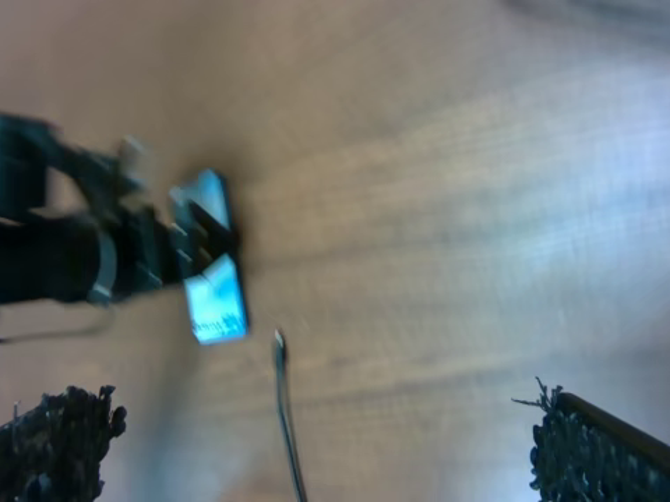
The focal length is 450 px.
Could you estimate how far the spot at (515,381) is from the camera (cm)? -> Estimated at 28.8 centimetres.
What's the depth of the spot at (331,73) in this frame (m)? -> Depth: 0.362 metres.
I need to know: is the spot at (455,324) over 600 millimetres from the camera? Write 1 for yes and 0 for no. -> 0
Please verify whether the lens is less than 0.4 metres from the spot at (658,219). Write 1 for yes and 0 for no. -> 1
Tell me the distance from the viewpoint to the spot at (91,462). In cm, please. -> Roughly 8.8 centimetres.
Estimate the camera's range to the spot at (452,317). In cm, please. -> 31.2 centimetres.
